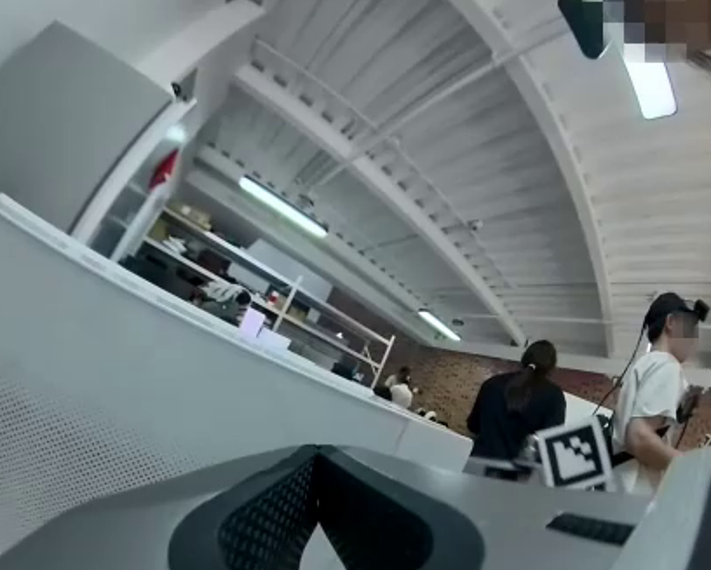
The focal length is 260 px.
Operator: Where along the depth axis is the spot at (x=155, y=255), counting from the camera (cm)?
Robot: About 284.1 centimeters.
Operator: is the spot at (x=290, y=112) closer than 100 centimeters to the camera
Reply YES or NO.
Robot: NO
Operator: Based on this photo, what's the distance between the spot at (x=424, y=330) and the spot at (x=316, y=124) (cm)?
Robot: Roughly 388.4 centimeters in a straight line.
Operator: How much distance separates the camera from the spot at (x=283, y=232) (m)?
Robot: Roughly 3.868 meters.
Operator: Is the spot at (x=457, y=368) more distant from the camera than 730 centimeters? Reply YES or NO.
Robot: NO
